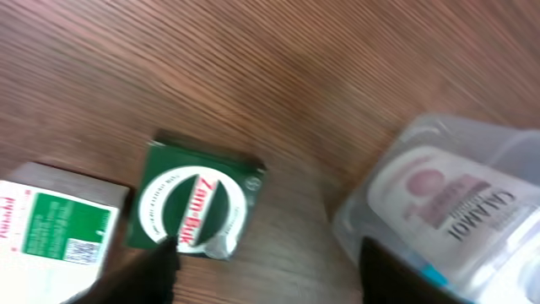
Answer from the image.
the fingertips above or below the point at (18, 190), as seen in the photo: below
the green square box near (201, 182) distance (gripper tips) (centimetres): 6.2
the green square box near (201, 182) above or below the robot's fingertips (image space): above
